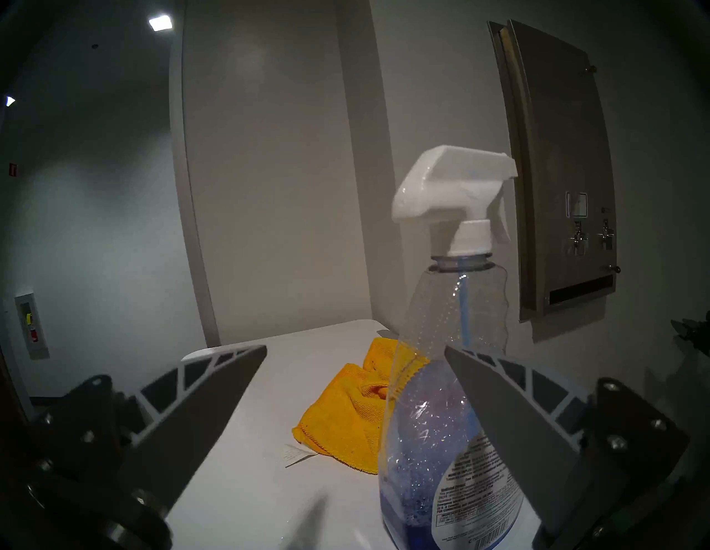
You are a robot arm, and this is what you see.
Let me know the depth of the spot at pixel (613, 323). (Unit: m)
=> I'd say 0.716 m.
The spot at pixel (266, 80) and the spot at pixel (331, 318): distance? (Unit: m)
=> Close to 0.673 m.
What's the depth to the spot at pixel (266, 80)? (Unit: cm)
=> The camera is 64.6 cm from the spot at pixel (266, 80).
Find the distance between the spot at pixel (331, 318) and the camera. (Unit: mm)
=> Around 773 mm.
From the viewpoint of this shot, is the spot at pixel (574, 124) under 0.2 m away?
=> no
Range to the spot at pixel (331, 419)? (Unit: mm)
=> Roughly 321 mm.
